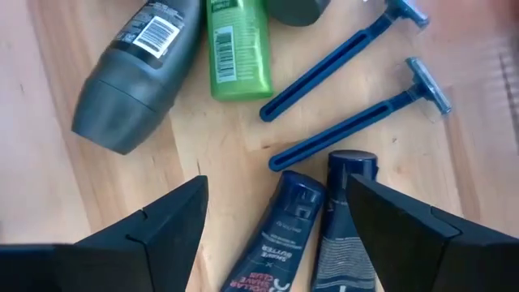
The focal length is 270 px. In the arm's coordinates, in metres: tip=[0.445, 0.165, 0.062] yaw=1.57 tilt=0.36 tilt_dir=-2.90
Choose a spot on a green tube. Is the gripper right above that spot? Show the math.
Green tube: at (237, 45)
Going straight down, the gripper lands at: (283, 175)
Gap right in the image ≈ -0.026 m
Gap up in the image ≈ 0.075 m
Image right, in the arm's axes = (cos(yaw), sin(yaw)) = (cos(1.57), sin(1.57)) = (0.001, 1.000)
Image up, in the arm's axes = (-sin(yaw), cos(yaw)) = (-1.000, 0.001)
Move = gap right * image right + gap up * image up = -0.026 * (0.001, 1.000) + 0.075 * (-1.000, 0.001) = (-0.075, -0.026) m
New position = tip + move = (0.445, 0.165) + (-0.075, -0.026) = (0.370, 0.139) m
Length of the move = sqrt((-0.075)^2 + (-0.026)^2) = 0.079 m
Lined up (within 0.02 m)? 0.079 >= 0.02, so no
